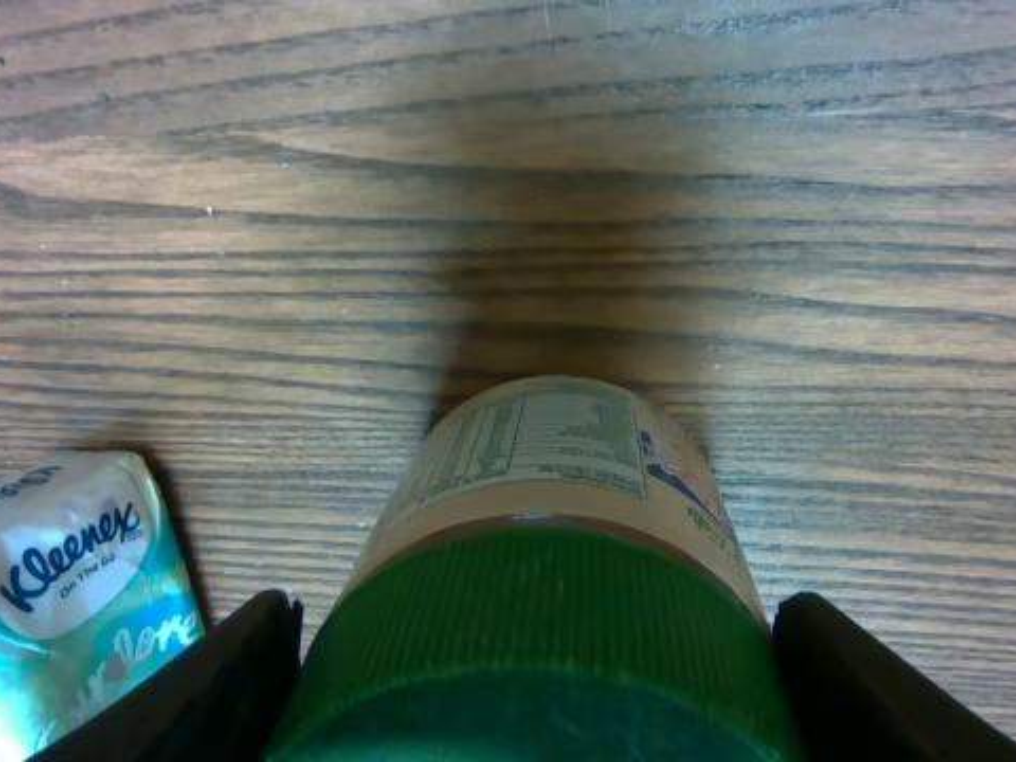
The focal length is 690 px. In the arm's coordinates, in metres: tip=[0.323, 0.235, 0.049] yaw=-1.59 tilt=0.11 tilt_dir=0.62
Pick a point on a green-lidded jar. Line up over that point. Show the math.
Green-lidded jar: pixel (542, 633)
Going straight down, the gripper lands at: (574, 450)
Gap right in the image ≈ 0.001 m
Gap up in the image ≈ 0.020 m (as if seen from straight overhead; perspective puts the point's pixel below the landing spot)
Image right, in the arm's axes = (cos(yaw), sin(yaw)) = (cos(-1.59), sin(-1.59)) = (-0.019, -1.000)
Image up, in the arm's axes = (-sin(yaw), cos(yaw)) = (1.000, -0.019)
Move = gap right × image right + gap up × image up = 0.001 × (-0.019, -1.000) + 0.020 × (1.000, -0.019) = (0.020, -0.001) m
Target = tip + move = (0.323, 0.235) + (0.020, -0.001) = (0.343, 0.234) m
Length of the move = √(0.020² + (-0.001)²) = 0.02002 m
Lined up before moving (within 0.02 m)? 0.02002 ≥ 0.02, so no
